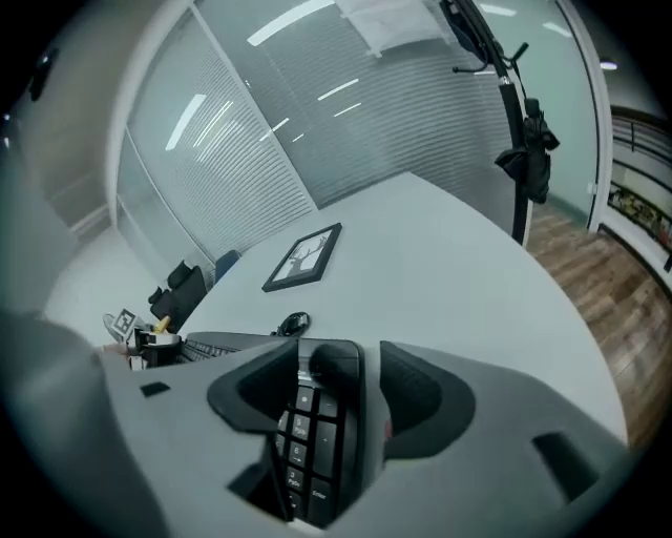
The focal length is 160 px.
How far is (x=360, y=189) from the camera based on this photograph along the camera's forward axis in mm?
668

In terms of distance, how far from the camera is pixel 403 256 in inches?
8.10

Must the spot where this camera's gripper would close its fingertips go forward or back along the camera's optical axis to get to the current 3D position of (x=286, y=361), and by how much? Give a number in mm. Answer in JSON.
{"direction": "back", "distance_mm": 22}

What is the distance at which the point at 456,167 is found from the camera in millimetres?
513

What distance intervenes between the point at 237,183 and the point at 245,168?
0.101 m

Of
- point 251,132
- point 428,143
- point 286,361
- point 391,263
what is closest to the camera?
point 286,361

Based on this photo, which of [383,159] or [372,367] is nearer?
[372,367]

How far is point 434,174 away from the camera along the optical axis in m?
0.560

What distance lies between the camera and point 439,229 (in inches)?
8.27

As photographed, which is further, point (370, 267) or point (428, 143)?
point (428, 143)

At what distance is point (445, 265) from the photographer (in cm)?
15.9

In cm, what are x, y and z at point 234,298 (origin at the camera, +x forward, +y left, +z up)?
(39.6, 29.1, -10.4)

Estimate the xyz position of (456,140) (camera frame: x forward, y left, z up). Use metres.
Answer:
(0.447, -0.482, 0.493)

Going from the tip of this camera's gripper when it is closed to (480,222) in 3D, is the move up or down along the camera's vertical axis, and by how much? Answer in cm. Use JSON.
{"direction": "up", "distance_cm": 11.0}

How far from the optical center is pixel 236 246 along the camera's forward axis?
100.5 cm

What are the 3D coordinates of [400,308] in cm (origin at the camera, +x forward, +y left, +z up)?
(15.1, -6.5, -4.7)

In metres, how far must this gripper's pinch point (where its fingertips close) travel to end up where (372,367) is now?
0.054

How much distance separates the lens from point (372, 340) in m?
0.139

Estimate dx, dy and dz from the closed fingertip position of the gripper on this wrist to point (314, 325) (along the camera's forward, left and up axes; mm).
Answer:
(83, 21, -26)

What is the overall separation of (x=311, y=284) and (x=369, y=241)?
130 millimetres

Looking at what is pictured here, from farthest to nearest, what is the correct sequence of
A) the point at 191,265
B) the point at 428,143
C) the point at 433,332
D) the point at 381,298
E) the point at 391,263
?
the point at 191,265 > the point at 428,143 > the point at 391,263 > the point at 381,298 > the point at 433,332

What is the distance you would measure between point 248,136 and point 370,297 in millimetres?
871

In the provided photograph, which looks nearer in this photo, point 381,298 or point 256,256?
point 381,298

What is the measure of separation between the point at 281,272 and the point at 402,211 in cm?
29.4

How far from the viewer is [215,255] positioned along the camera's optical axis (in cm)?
111.5

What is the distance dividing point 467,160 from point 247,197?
3.571 ft

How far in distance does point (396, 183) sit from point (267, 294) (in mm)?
528
